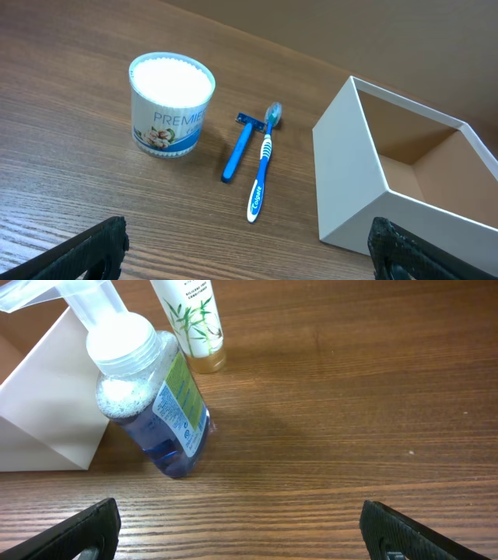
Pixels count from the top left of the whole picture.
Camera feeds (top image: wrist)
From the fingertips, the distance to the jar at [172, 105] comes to 15.8 centimeters.
